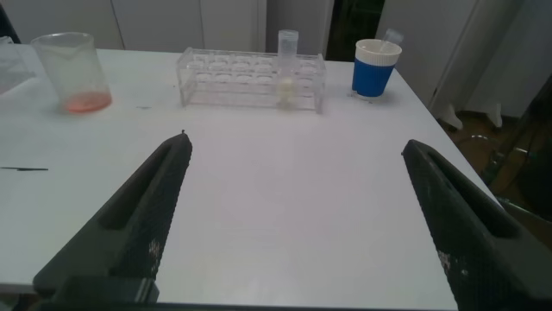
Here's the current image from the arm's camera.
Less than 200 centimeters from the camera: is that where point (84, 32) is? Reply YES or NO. YES
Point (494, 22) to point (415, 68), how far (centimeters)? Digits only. 45.3
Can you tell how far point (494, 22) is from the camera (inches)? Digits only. 56.7
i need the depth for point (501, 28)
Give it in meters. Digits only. 1.503
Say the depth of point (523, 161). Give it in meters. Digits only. 1.455
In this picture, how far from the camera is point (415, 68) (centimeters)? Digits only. 149.6
